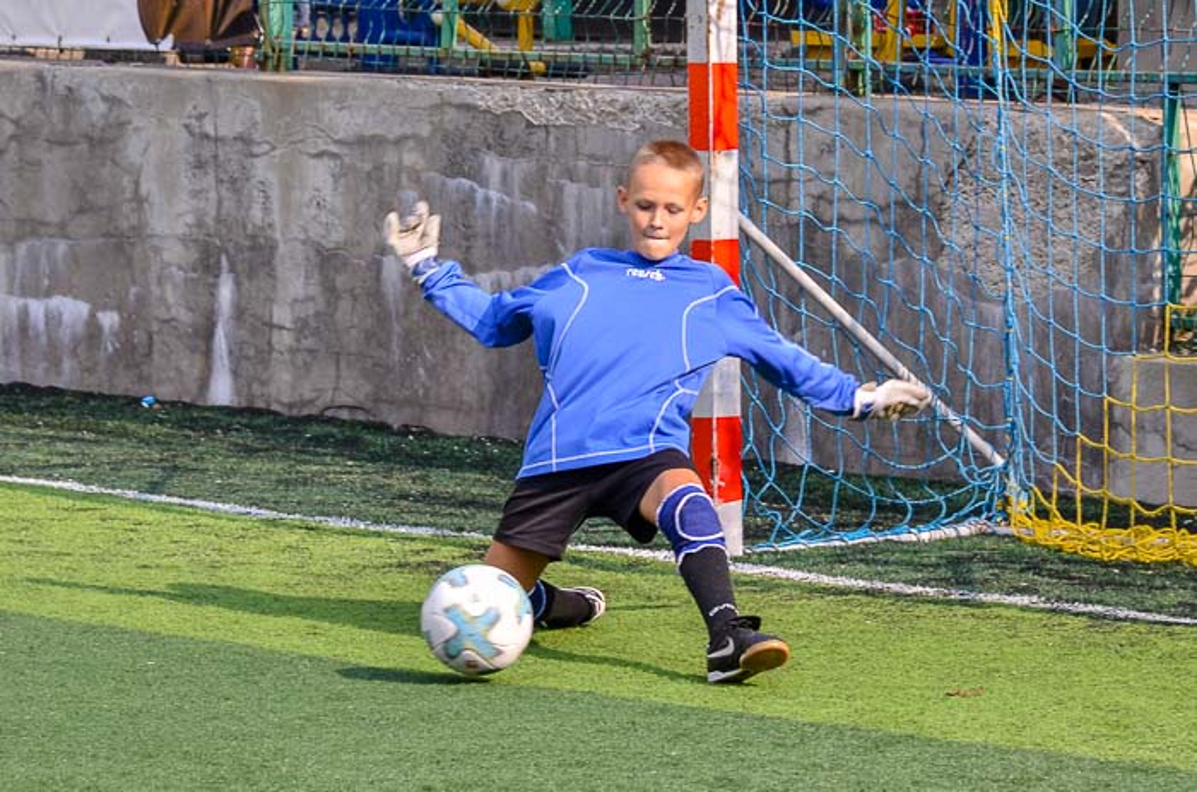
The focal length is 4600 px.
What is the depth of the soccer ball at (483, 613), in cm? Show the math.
Edge pixels: (418, 620), (533, 620)
True span ≈ 26.2 cm
Apparent span = 533 − 418 = 115 px
Distance from the camera = focal length × true span / apparent span = 4600 × 26.2 / 115 = 1048.0 cm
